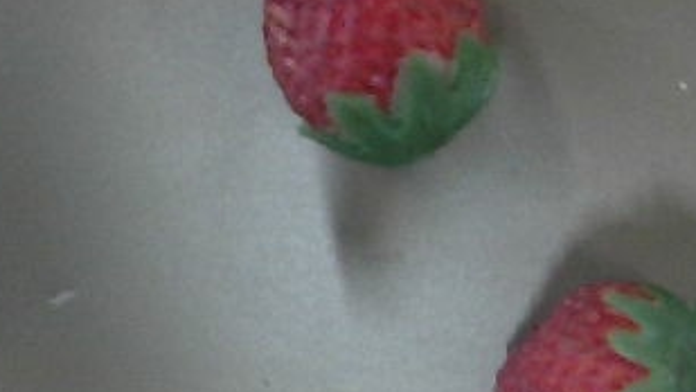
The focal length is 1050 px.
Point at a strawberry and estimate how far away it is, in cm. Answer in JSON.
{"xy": [379, 57], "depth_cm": 14.5}
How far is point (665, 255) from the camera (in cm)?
17.2
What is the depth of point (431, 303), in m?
0.18
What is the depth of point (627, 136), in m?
0.17
